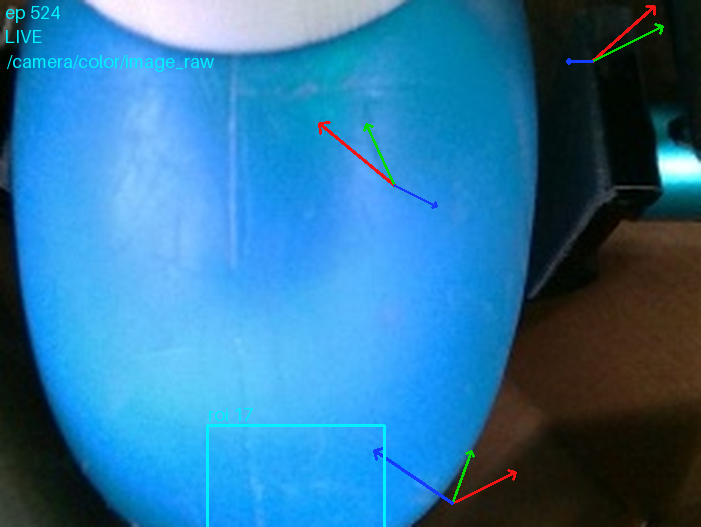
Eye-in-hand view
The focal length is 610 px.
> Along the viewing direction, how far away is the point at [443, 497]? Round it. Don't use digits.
Nineteen centimetres
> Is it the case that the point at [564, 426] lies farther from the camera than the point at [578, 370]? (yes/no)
Yes
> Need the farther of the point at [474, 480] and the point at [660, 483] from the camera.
The point at [474, 480]
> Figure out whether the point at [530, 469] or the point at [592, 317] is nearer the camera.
The point at [592, 317]
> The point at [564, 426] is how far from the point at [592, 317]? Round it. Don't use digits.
Seven centimetres
